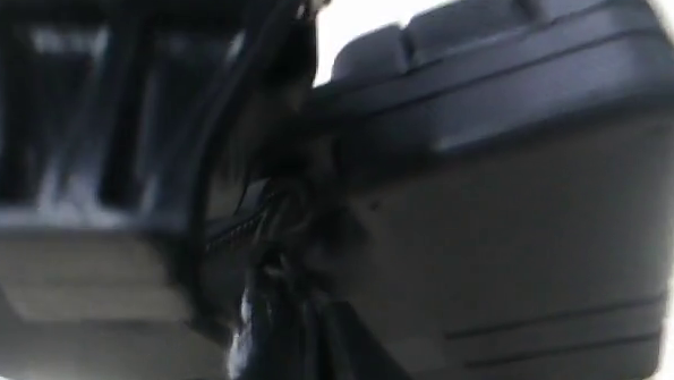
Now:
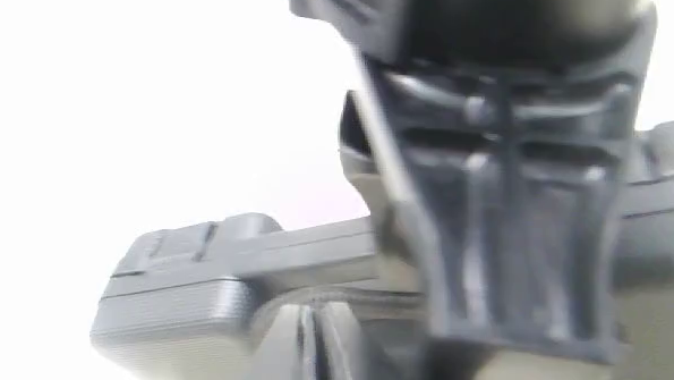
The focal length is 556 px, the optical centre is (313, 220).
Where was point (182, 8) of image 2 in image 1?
out of view
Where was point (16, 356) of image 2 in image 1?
out of view
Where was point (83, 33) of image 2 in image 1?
out of view
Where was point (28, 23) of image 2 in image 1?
out of view
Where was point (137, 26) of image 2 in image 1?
out of view
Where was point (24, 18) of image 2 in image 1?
out of view
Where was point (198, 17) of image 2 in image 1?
out of view
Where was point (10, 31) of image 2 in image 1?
out of view
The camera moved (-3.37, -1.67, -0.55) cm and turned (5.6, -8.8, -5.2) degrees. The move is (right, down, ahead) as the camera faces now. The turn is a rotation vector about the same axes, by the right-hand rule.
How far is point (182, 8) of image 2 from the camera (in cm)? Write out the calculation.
Same point in image 1: out of view, so can't triangulate
Depth ≈ 48.0 cm
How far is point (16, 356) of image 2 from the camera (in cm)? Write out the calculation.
Same point in image 1: out of view, so can't triangulate
Depth ≈ 37.9 cm
